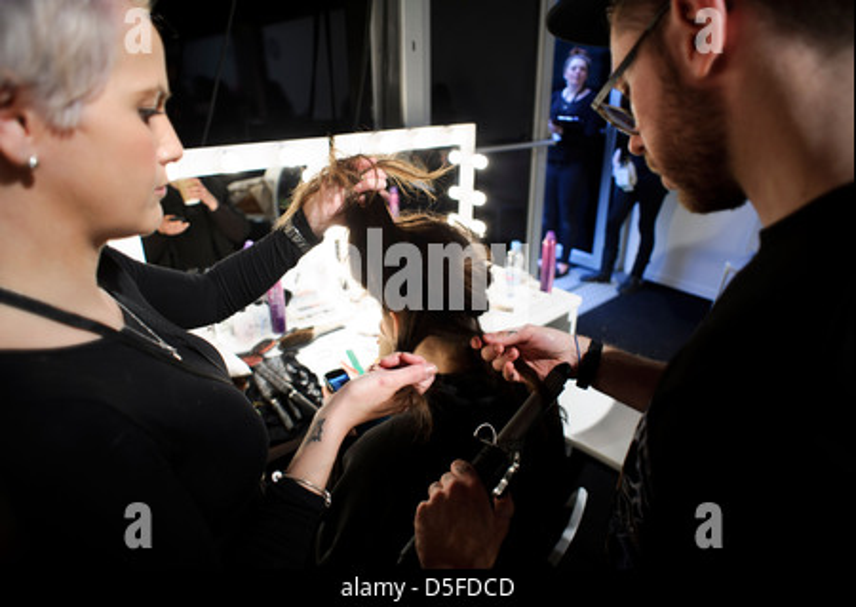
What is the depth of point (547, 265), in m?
2.06
